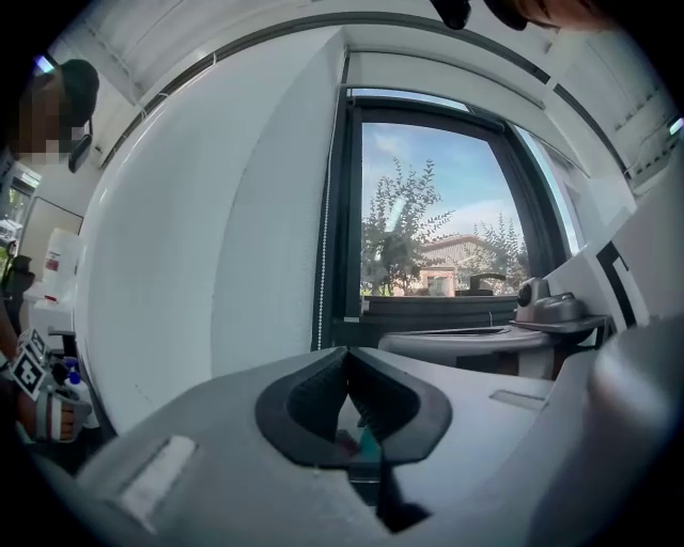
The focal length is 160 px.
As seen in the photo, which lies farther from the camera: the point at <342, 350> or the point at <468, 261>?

the point at <468, 261>

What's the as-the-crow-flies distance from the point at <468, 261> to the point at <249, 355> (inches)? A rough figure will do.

19 inches

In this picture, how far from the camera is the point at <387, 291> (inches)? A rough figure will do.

14 inches

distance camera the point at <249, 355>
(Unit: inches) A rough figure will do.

4 inches

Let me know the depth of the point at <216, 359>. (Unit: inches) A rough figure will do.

3 inches

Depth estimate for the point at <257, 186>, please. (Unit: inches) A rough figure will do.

4 inches

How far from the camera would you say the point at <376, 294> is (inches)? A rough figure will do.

14 inches

